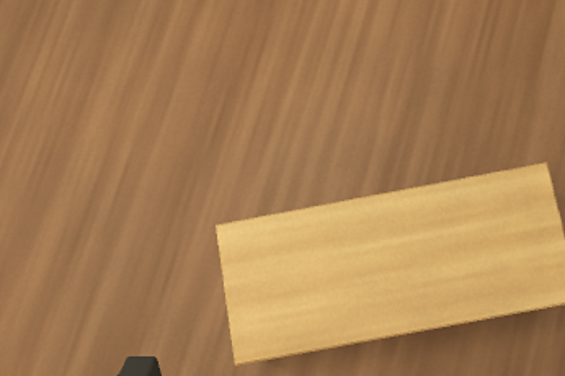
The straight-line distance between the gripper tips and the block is 2.9cm.
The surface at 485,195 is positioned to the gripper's right.
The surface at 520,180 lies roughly 5.5cm from the fingertips.
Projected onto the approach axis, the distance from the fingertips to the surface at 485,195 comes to 3.8cm.
